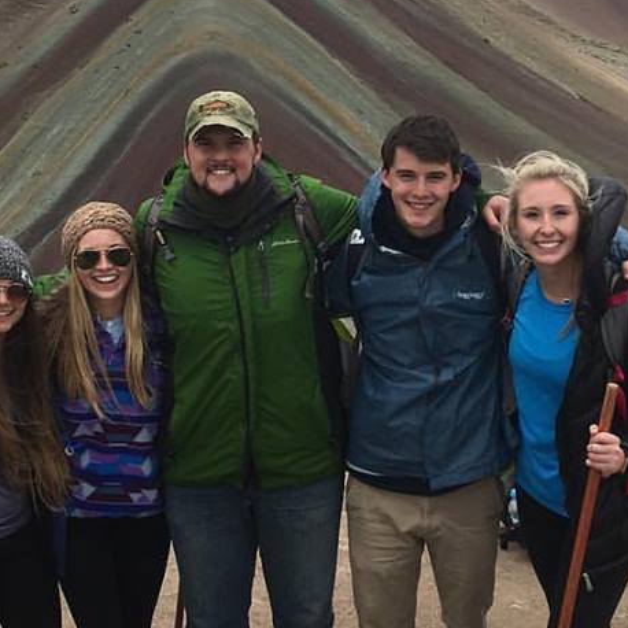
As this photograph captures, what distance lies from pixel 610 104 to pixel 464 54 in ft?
9.27

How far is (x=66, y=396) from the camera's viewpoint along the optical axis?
3961mm

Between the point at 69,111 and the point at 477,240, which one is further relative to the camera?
the point at 69,111

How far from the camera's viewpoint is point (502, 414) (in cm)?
402

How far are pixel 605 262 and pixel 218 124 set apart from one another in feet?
4.12

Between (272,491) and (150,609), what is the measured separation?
639 millimetres

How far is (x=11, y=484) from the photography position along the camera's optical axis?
3958mm

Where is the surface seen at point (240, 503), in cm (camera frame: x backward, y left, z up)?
(-415, 25, -64)

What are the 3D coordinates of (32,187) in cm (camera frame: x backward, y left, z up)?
(-1292, 304, 137)

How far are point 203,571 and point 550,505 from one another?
117cm

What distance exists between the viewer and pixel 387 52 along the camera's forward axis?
16223 mm

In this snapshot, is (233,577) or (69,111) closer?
(233,577)

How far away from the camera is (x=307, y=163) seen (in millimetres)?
12632

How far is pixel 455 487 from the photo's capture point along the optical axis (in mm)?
3993

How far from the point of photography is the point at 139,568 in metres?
4.22

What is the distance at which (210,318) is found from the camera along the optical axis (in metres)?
3.89

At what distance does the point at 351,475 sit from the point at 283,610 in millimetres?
537

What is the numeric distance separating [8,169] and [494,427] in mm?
10514

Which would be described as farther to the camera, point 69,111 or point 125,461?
point 69,111

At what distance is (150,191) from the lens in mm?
12129

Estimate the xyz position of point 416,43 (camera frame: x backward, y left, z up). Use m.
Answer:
(-17.09, -1.46, 3.85)
